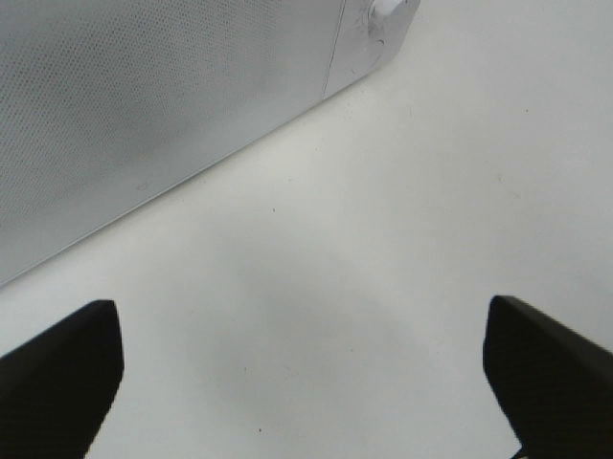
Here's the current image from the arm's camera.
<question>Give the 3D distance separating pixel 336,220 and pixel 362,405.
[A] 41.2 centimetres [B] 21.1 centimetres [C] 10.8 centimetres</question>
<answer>C</answer>
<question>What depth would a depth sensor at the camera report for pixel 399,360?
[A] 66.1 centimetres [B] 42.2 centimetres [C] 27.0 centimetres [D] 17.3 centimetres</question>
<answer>C</answer>
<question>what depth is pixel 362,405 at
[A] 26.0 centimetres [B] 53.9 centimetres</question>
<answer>A</answer>
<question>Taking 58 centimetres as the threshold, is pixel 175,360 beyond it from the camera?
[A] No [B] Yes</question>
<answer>A</answer>
